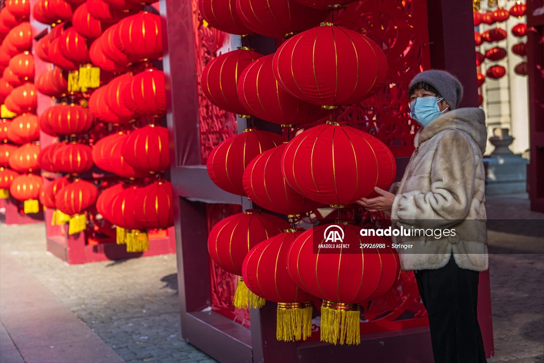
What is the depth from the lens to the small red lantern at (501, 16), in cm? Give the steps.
Edge pixels: (492, 14), (510, 14)
Real size across the line of sight: about 34.2 cm
Apparent size = 510 - 492 = 18 px
Focal length: about 710 px
Depth = focal length * real size / apparent size = 710 * 34.2 / 18 = 1349.0 cm
